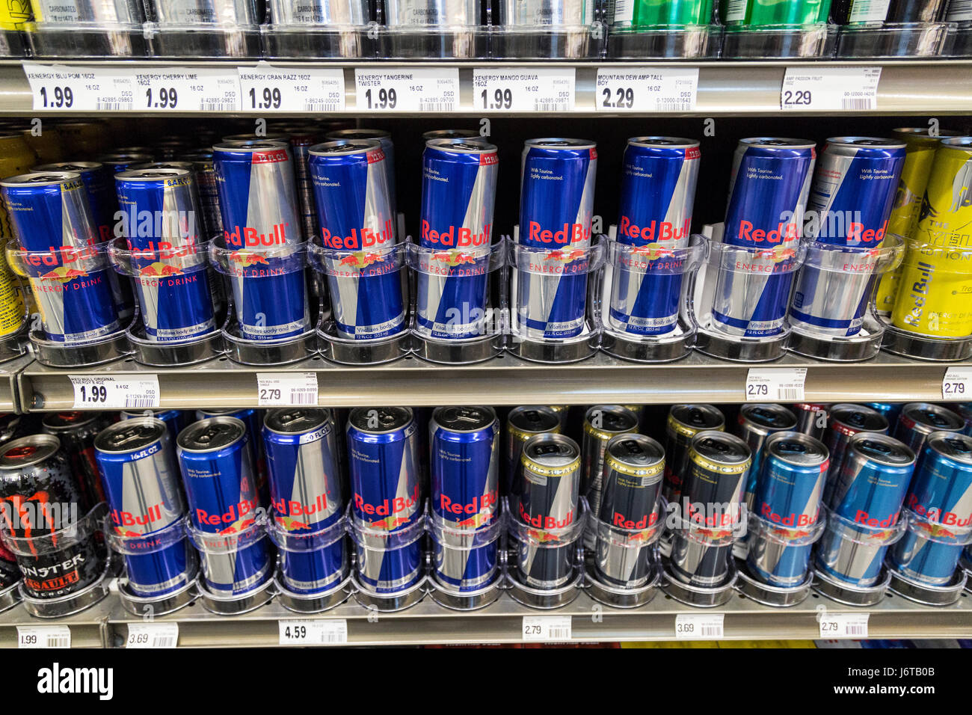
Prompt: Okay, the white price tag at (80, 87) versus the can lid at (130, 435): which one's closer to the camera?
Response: white price tag

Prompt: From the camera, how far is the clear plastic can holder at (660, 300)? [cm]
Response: 48.1

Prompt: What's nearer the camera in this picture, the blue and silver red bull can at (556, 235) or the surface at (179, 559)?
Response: blue and silver red bull can at (556, 235)

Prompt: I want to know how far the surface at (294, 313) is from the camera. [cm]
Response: 48.4

